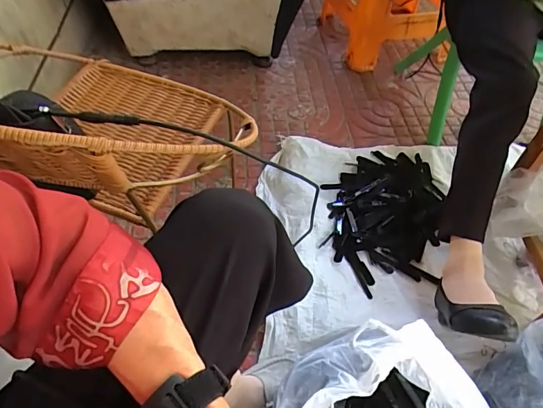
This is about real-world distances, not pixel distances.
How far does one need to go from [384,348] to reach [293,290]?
13.2cm

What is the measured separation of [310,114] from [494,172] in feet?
1.695

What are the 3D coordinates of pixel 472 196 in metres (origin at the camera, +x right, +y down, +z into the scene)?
(0.399, -0.015, 0.779)

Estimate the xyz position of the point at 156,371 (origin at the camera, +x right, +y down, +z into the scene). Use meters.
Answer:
(-0.076, 0.111, 0.272)

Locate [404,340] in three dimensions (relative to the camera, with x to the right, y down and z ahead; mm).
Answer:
(166, 169, 492)

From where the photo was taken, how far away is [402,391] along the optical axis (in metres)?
0.531

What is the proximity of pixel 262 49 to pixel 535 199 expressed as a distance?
0.817 m

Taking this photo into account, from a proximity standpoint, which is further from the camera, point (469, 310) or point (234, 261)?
point (469, 310)

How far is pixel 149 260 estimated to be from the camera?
1.029ft

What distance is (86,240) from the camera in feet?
0.940

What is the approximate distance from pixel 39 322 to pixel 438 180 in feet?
2.837

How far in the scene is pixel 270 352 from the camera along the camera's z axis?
693 mm

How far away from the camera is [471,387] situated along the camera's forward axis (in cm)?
51.6

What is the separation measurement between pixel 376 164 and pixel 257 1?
529 millimetres

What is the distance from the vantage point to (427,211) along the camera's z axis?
2.808 ft

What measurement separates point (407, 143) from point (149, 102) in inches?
25.83

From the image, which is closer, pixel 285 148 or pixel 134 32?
pixel 285 148

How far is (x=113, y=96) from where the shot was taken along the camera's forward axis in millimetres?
758

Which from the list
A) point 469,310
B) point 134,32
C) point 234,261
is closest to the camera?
point 234,261

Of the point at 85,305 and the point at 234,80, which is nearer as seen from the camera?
the point at 85,305

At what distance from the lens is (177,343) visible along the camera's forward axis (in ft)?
0.926

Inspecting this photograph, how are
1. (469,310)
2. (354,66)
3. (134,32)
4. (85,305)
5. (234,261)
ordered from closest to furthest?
(85,305), (234,261), (469,310), (134,32), (354,66)

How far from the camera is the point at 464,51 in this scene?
85.9 centimetres
